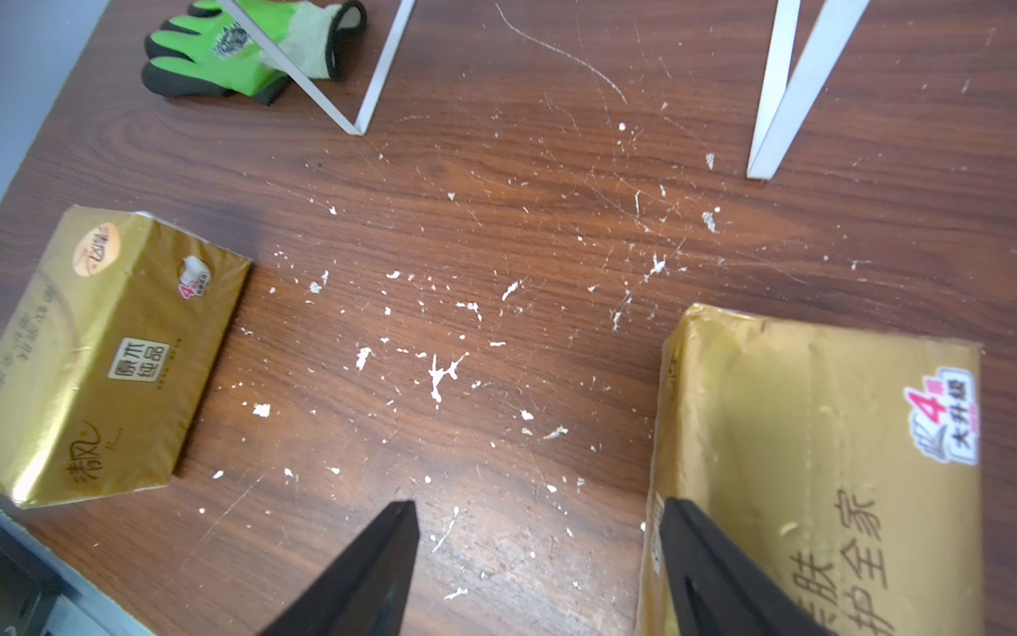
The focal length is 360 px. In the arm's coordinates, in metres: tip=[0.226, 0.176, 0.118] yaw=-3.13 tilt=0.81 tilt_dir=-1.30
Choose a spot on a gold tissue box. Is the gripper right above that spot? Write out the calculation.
Gold tissue box: at (111, 338)
Going straight down, the gripper lands at: (584, 483)
Offset right in the image ≈ -0.269 m
Offset up in the image ≈ 0.072 m
Image right, in the arm's axes = (cos(yaw), sin(yaw)) = (cos(-3.13), sin(-3.13)) = (-1.000, -0.012)
Image up, in the arm's axes = (-sin(yaw), cos(yaw)) = (0.012, -1.000)
Move = offset right × image right + offset up × image up = -0.269 × (-1.000, -0.012) + 0.072 × (0.012, -1.000) = (0.270, -0.069) m
Target = tip + move = (0.226, 0.176) + (0.270, -0.069) = (0.496, 0.107) m
Distance to move = √(0.270² + (-0.069)²) = 0.279 m
Lined up (within 0.02 m)? 0.279 ≥ 0.02, so no
